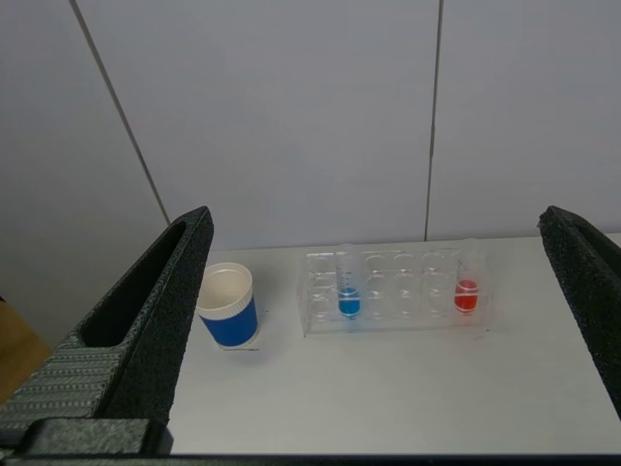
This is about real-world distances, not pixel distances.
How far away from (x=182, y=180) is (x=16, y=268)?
17.17 inches

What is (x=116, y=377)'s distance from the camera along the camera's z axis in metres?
0.073

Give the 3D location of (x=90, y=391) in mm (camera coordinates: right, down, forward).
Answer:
(-35, 25, 69)

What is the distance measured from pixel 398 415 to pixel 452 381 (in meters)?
0.076

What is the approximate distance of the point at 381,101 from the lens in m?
0.523

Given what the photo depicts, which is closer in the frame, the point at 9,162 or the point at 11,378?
the point at 9,162

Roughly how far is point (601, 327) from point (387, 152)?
50.4cm

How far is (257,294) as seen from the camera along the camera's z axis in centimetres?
62.6

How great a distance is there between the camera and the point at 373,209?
2.089 ft

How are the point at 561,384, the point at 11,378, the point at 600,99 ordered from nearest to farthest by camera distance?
the point at 561,384
the point at 600,99
the point at 11,378

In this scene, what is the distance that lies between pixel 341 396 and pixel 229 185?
0.334 m

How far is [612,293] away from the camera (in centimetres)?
8.1

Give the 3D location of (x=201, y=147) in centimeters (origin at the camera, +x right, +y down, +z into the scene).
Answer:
(-14.9, -11.8, 58.9)

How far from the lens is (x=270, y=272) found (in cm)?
66.0

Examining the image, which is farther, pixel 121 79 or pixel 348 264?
pixel 348 264

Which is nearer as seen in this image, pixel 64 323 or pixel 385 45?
pixel 385 45

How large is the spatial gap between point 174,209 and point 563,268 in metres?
0.629

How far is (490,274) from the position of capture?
0.596m

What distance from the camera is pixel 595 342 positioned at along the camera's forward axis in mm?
88

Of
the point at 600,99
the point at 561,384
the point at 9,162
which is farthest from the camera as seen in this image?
the point at 9,162

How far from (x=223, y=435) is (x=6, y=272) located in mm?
625

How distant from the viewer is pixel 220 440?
1.522 feet

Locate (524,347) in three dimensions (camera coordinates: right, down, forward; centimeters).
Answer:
(26.5, 14.2, 49.5)
